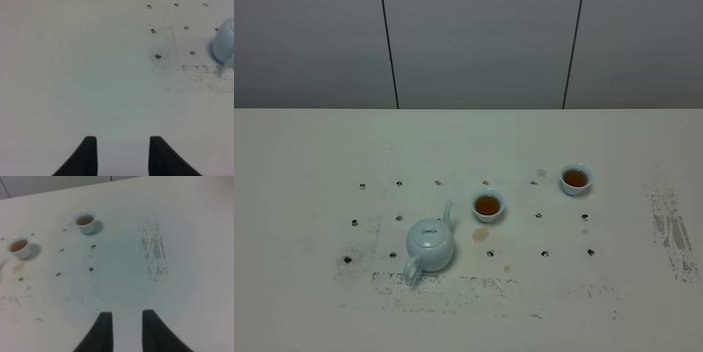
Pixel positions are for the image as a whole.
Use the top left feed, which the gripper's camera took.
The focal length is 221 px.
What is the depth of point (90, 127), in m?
0.334
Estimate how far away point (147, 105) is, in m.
0.363
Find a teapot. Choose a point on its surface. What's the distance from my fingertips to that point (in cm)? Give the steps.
Where the fingertips would meet: pixel (125, 143), depth: about 12.4 cm
Teapot: pixel (225, 43), depth: about 39.2 cm
Ahead = object depth - fingertip depth = 39.2 - 12.4 = 26.8 cm
Right of the fingertips: about 18.3 cm
Down from the fingertips: about -11.1 cm
Straight-line distance = sqrt(ahead^2 + right^2 + down^2) = sqrt(26.8^2 + 18.3^2 + (-11.1)^2) = 34.3 cm
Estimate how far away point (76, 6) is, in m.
0.480
